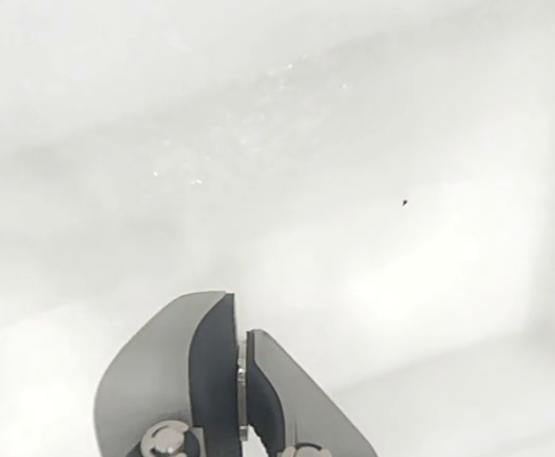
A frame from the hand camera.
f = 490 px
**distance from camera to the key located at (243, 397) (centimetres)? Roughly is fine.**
~12 cm

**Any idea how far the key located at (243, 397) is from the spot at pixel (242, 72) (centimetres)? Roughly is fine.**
~8 cm

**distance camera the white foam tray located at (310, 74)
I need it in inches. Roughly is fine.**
~5 in

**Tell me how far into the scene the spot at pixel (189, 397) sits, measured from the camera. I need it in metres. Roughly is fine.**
~0.10 m

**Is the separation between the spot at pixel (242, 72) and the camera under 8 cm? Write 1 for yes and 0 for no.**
0

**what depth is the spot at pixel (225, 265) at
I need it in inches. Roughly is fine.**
~6 in

